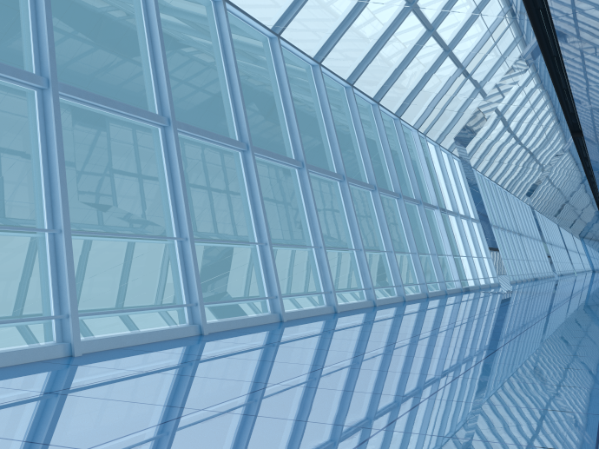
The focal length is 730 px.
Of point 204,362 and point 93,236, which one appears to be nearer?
point 204,362

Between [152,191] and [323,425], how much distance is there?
3730 centimetres

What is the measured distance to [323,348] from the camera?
733 centimetres

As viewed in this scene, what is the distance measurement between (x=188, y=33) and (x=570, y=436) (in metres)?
40.8

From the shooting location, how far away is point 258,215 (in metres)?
10.3

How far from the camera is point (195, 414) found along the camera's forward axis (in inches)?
169

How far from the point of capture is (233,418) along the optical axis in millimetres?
4235

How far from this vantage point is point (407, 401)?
4.80 meters

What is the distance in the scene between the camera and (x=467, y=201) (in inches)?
852

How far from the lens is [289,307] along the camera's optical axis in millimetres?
32276

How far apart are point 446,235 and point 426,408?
17076mm

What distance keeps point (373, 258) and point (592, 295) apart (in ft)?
35.6

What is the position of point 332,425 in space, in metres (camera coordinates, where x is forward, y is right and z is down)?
(4.12, 0.18, 0.97)

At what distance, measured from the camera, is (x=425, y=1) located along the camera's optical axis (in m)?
8.50

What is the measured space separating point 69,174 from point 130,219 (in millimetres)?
6195

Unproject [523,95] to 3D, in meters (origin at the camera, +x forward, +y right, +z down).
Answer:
(12.98, 4.05, -2.23)

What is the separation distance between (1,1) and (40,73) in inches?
1879

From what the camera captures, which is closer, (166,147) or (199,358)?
(199,358)

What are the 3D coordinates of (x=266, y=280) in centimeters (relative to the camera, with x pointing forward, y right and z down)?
(1015, -42, 68)

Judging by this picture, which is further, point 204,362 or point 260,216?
point 260,216

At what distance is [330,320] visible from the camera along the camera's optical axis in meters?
10.5

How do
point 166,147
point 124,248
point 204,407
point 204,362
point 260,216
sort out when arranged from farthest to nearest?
point 124,248, point 260,216, point 166,147, point 204,362, point 204,407

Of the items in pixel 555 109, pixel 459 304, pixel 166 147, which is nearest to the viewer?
pixel 166 147
